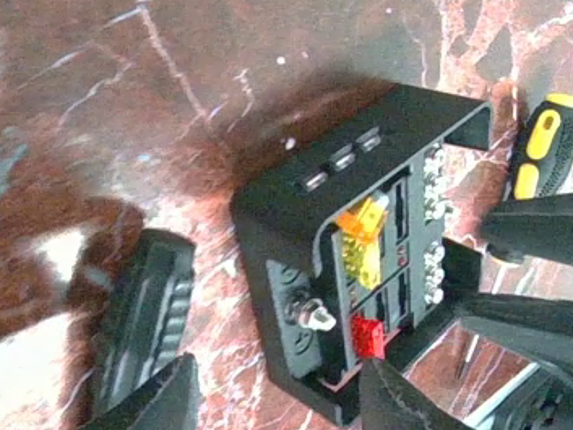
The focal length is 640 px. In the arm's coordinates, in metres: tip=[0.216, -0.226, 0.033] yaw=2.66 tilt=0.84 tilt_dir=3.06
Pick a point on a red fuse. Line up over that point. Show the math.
Red fuse: pixel (367, 331)
Where the gripper would land: (154, 296)
Gap right in the image ≈ 0.057 m
Gap up in the image ≈ -0.027 m
Image right, in the arm's axes = (cos(yaw), sin(yaw)) = (cos(2.66), sin(2.66)) = (-0.886, 0.463)
Image up, in the arm's axes = (-sin(yaw), cos(yaw)) = (-0.463, -0.886)
Move = gap right × image right + gap up × image up = 0.057 × (-0.886, 0.463) + (-0.027) × (-0.463, -0.886) = (-0.038, 0.050) m
Goal = tip + move = (0.216, -0.226) + (-0.038, 0.050) = (0.178, -0.176) m
Length of the move = √((-0.038)² + 0.050²) = 0.063 m
Lined up to begin with (within 0.02 m)? 0.063 ≥ 0.02, so no
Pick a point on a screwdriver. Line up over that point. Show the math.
Screwdriver: pixel (551, 133)
Where the gripper would land: (154, 296)
Gap right in the image ≈ 0.204 m
Gap up in the image ≈ -0.003 m
Image right, in the arm's axes = (cos(yaw), sin(yaw)) = (cos(2.66), sin(2.66)) = (-0.886, 0.463)
Image up, in the arm's axes = (-sin(yaw), cos(yaw)) = (-0.463, -0.886)
Move = gap right × image right + gap up × image up = 0.204 × (-0.886, 0.463) + (-0.003) × (-0.463, -0.886) = (-0.179, 0.097) m
Goal = tip + move = (0.216, -0.226) + (-0.179, 0.097) = (0.037, -0.129) m
Length of the move = √((-0.179)² + 0.097²) = 0.204 m
Lined up to begin with (within 0.02 m)? 0.204 ≥ 0.02, so no
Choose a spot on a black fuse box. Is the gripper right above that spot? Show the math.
Black fuse box: pixel (382, 158)
Where the gripper would land: (154, 296)
Gap right in the image ≈ 0.064 m
Gap up in the image ≈ 0.029 m
Image right, in the arm's axes = (cos(yaw), sin(yaw)) = (cos(2.66), sin(2.66)) = (-0.886, 0.463)
Image up, in the arm's axes = (-sin(yaw), cos(yaw)) = (-0.463, -0.886)
Move = gap right × image right + gap up × image up = 0.064 × (-0.886, 0.463) + 0.029 × (-0.463, -0.886) = (-0.070, 0.004) m
Goal = tip + move = (0.216, -0.226) + (-0.070, 0.004) = (0.146, -0.222) m
Length of the move = √((-0.070)² + 0.004²) = 0.070 m
Lined up (within 0.02 m)? 0.070 ≥ 0.02, so no
